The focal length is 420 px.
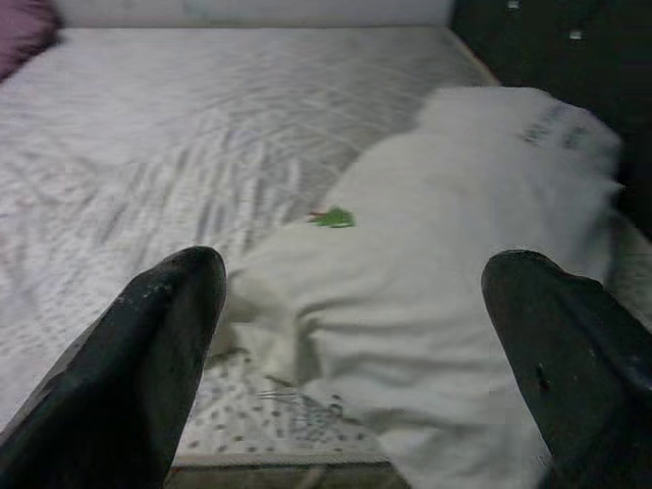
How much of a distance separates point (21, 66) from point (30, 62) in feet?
0.092

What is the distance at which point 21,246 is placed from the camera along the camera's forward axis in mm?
587

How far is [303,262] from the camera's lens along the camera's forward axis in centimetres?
39.3

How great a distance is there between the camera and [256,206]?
2.158 feet

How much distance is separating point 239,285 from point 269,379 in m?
0.110

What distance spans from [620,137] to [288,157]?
54.3cm

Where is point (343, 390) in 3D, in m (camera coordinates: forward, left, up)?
(0.379, -0.012, -0.133)

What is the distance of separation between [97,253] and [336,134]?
482 mm

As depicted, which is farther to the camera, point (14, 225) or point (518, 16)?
point (518, 16)

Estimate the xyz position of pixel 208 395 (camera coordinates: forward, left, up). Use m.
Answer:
(0.425, 0.126, -0.155)

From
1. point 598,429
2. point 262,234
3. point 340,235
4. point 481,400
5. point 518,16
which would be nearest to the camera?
point 598,429

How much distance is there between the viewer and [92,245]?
0.588m

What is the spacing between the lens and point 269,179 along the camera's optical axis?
711mm

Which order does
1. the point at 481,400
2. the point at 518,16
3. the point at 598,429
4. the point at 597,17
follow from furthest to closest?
the point at 518,16 → the point at 597,17 → the point at 481,400 → the point at 598,429

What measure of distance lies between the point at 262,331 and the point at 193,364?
353 millimetres

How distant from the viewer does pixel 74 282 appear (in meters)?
0.536

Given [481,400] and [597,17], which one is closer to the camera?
[481,400]

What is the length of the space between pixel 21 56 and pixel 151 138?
0.608 metres

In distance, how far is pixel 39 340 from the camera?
1.545 ft

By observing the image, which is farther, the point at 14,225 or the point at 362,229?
the point at 14,225

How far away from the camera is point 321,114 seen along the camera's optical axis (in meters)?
0.892

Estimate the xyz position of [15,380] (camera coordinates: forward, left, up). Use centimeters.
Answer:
(43.6, 33.2, -14.2)

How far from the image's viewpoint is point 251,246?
0.590 meters
